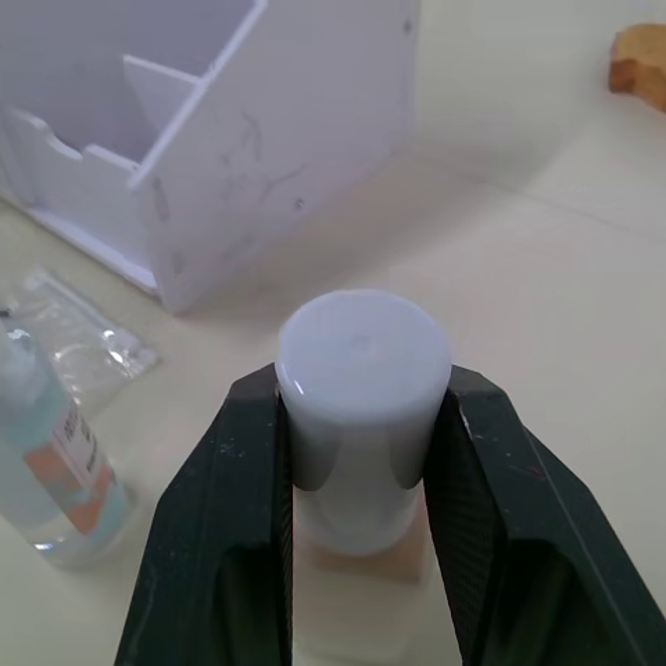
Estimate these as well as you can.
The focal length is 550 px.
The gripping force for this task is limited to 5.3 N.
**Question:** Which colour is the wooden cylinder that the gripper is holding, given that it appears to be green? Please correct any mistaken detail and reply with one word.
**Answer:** White

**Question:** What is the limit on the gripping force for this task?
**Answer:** The gripping force is limited to 5.3 N.

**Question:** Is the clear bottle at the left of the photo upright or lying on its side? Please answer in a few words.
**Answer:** It is upright.

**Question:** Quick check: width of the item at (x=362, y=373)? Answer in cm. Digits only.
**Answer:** 2.2

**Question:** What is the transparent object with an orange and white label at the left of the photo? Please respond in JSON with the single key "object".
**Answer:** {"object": "bottle"}

